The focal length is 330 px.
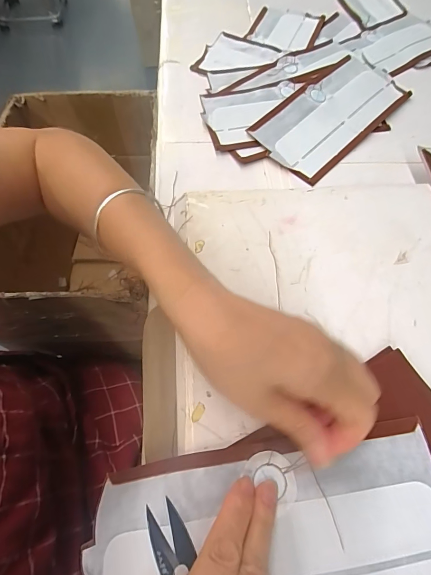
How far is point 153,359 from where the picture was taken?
0.290 metres

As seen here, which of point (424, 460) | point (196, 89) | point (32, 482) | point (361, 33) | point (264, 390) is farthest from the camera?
point (361, 33)

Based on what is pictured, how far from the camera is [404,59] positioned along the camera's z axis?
0.494m

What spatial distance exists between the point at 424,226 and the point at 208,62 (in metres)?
0.372

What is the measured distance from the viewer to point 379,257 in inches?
12.23

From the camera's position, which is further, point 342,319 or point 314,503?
point 342,319

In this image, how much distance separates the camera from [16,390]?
0.276m

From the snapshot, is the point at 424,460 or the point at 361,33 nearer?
the point at 424,460

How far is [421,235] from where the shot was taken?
0.321m

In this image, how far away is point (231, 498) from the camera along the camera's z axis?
0.640ft

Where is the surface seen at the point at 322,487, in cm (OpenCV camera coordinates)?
(6.9, 13.0, 21.5)

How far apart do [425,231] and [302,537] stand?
285mm

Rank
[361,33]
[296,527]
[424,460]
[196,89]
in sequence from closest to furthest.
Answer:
[296,527], [424,460], [196,89], [361,33]

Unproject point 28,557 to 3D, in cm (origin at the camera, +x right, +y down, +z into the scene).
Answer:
(-13.5, 19.4, 23.8)

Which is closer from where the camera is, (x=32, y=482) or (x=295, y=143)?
(x=32, y=482)

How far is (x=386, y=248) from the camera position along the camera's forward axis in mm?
315

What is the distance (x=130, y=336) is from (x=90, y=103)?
0.391m

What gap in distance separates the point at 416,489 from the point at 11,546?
277 mm

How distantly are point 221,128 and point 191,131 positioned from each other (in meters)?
0.039

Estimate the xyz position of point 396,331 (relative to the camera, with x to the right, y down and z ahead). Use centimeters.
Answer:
(15.1, 3.7, 27.7)

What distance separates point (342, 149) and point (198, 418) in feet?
1.169

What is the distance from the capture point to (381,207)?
33.8cm

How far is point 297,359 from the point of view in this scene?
18.5 cm
